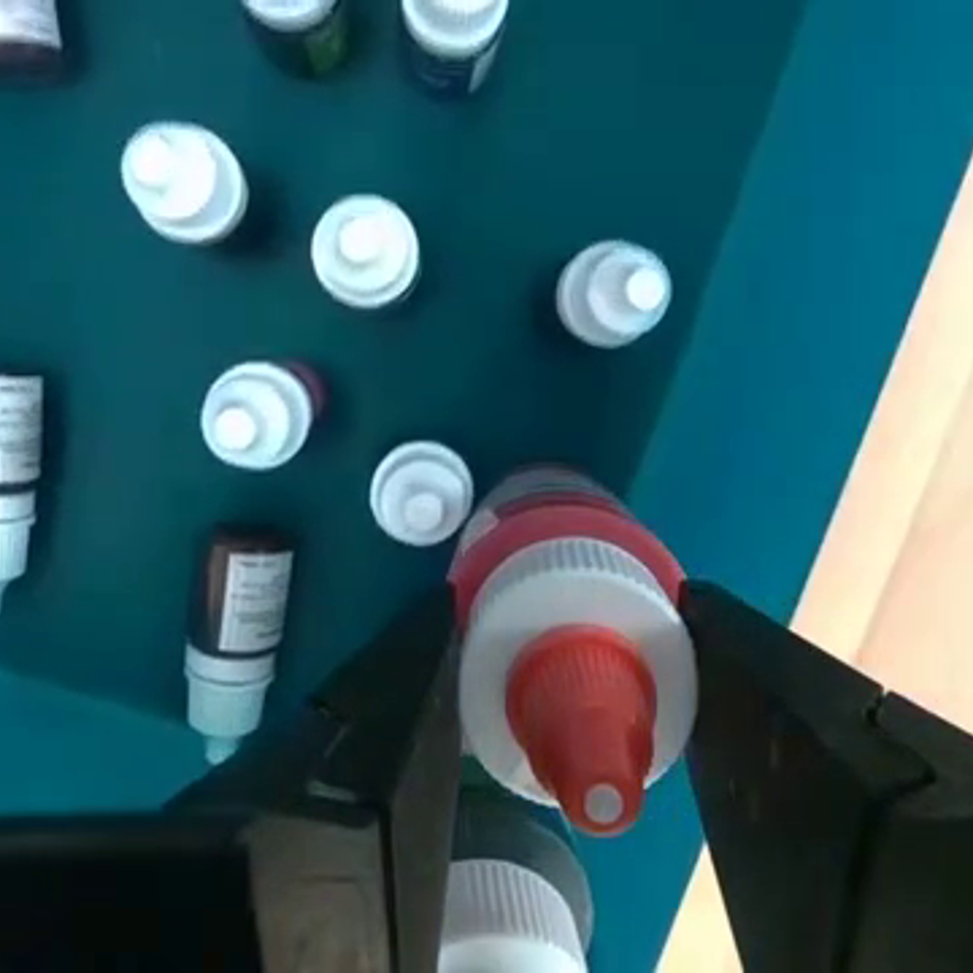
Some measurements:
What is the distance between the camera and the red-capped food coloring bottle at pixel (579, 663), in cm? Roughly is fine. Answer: around 9 centimetres
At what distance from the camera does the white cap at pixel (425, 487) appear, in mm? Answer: around 150 millimetres
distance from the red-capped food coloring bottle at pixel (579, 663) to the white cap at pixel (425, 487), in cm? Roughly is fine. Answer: around 7 centimetres
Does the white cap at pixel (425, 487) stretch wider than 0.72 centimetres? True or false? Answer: true
